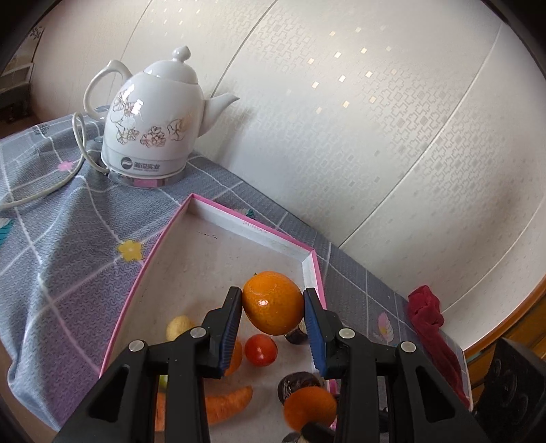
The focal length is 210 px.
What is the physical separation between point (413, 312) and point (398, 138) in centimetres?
36.4

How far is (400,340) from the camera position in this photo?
1.015ft

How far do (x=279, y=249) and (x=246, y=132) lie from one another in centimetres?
23.7

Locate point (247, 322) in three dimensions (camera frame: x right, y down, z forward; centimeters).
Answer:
(-2.4, 8.6, 19.9)

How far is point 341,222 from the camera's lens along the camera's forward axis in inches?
15.90

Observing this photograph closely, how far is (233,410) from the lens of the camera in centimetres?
11.4

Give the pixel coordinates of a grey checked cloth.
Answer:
[61,218]

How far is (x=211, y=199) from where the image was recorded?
30.8 cm

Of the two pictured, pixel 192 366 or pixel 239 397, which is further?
pixel 239 397

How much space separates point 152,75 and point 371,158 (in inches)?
14.54

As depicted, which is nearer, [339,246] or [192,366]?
[192,366]

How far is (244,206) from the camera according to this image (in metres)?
0.345

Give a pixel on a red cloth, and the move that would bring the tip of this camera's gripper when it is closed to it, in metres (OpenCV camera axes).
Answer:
[430,317], offset (0.335, 0.134, 0.194)

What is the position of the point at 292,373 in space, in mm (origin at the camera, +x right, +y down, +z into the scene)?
(19, 124, 161)

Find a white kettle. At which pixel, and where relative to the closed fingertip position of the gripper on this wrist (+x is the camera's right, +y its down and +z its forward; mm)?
(152, 116), offset (-142, -180, 60)

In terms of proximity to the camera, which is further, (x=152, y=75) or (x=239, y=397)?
(x=152, y=75)

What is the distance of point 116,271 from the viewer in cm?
15.3

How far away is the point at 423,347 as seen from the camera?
33.3cm

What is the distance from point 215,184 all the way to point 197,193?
0.047 metres

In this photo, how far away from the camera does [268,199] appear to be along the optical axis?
0.403 metres
